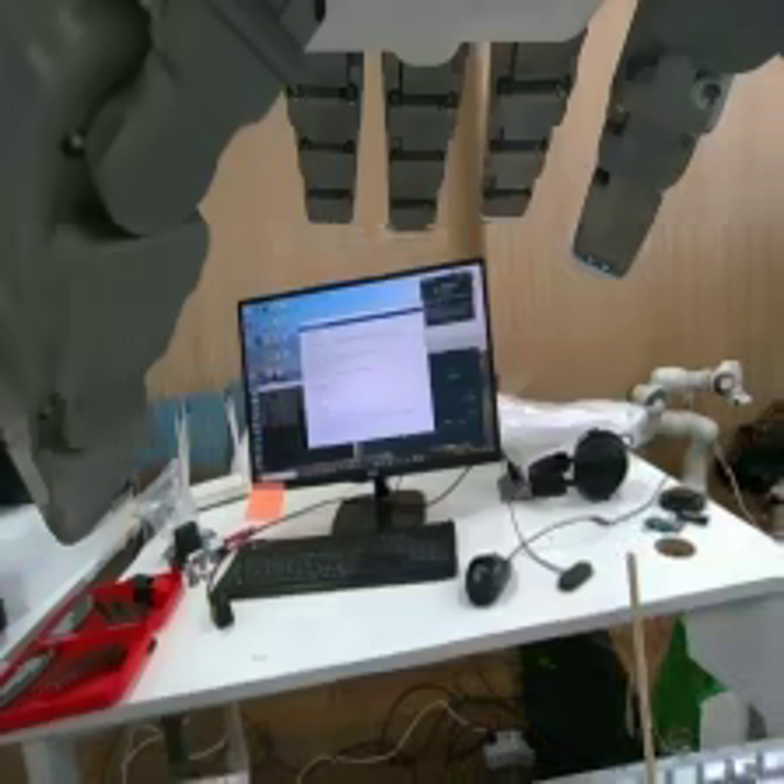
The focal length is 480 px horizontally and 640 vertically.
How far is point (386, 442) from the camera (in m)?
1.026
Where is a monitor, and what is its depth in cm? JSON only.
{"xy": [376, 379], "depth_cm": 102.9}
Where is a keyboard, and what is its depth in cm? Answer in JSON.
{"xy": [421, 554], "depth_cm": 86.9}
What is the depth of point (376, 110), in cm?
268.3
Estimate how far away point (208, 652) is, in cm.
73.1
